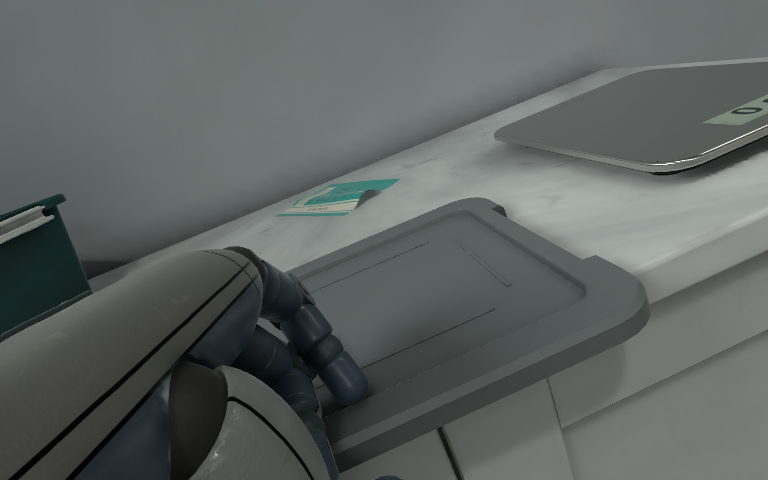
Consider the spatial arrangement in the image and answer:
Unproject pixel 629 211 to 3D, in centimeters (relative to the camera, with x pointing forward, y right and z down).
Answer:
(24.4, 13.0, -1.5)

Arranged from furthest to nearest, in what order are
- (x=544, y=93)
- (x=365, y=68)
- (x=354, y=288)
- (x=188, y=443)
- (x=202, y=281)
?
(x=544, y=93), (x=365, y=68), (x=354, y=288), (x=202, y=281), (x=188, y=443)

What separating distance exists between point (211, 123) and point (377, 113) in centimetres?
19.7

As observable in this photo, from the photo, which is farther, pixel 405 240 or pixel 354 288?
pixel 405 240

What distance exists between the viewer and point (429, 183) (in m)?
0.417

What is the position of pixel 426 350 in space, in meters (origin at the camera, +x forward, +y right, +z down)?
(0.187, 0.017, 0.045)

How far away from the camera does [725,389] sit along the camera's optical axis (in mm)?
260

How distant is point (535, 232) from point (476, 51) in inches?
15.45

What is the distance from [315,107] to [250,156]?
0.098 m

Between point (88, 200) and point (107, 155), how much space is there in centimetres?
5.8

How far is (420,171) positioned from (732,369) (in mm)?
297

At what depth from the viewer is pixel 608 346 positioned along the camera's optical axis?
0.161 metres

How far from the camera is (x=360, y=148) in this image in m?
0.579

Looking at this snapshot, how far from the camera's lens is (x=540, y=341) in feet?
0.531

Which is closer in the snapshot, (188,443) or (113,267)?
(188,443)

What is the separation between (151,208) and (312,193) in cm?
19.2

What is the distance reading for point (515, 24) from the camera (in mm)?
575

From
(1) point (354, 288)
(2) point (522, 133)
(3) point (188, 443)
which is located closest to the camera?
(3) point (188, 443)

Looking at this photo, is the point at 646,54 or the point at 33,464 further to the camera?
the point at 646,54

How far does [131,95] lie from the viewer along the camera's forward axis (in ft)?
1.664

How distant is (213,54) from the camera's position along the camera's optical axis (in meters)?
0.513

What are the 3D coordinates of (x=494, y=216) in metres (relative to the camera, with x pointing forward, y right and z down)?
(0.274, 0.066, -0.014)

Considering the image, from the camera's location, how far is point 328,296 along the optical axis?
0.866 ft
